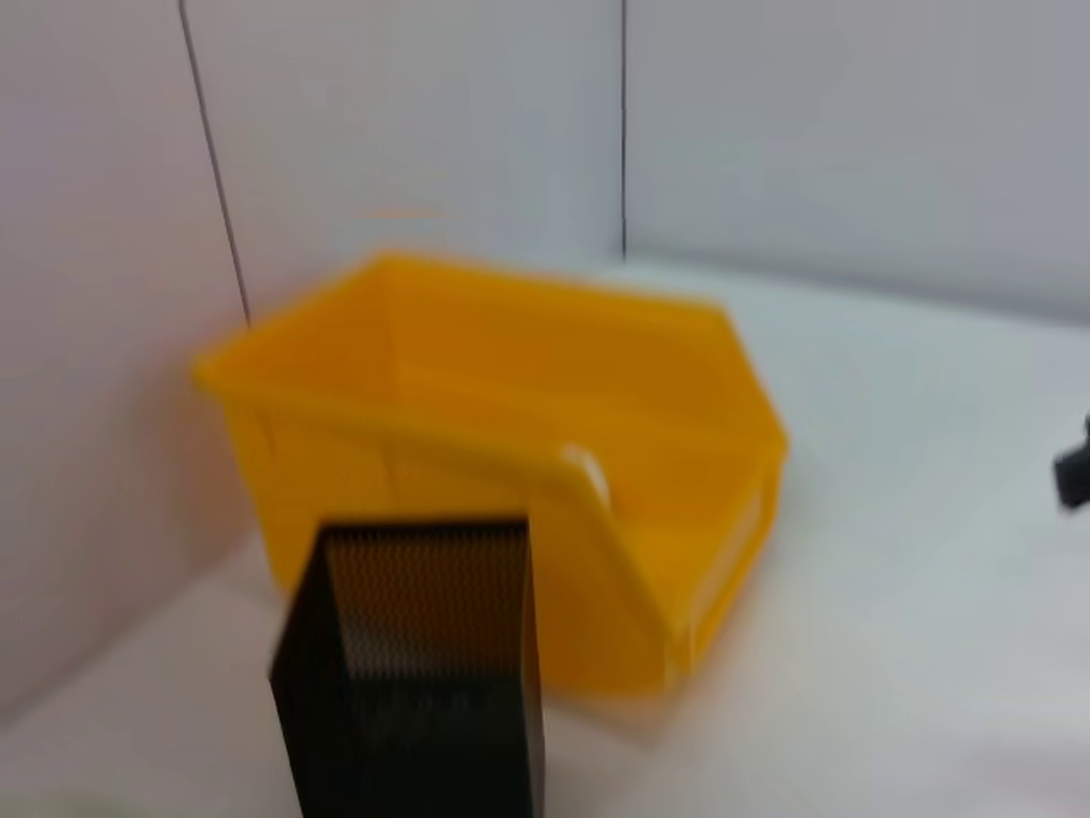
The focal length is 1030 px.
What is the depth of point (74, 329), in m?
0.415
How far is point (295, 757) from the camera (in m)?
0.307
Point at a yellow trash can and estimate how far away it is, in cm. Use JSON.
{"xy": [430, 387], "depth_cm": 53.7}
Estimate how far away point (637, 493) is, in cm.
49.9
